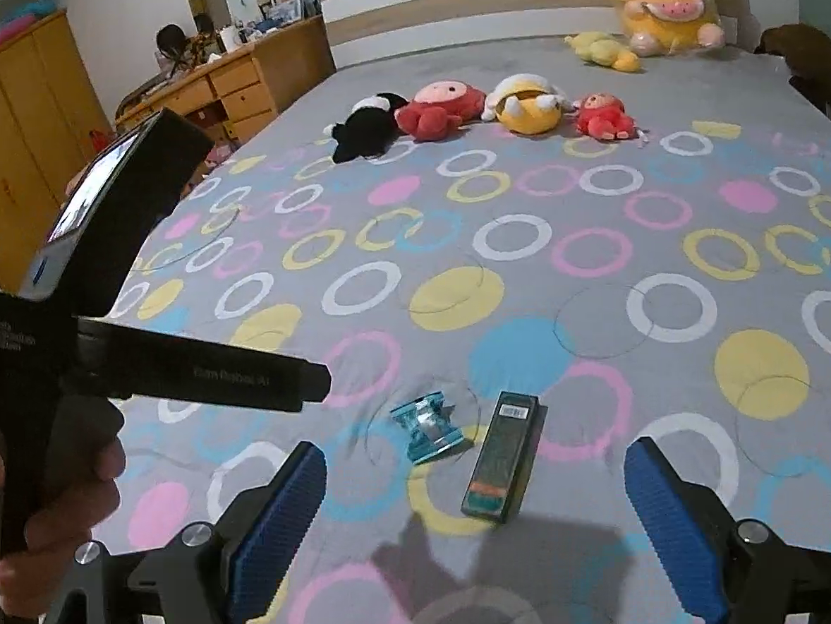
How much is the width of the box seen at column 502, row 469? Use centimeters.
4.1 centimeters
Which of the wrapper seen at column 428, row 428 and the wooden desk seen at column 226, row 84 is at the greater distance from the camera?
The wooden desk
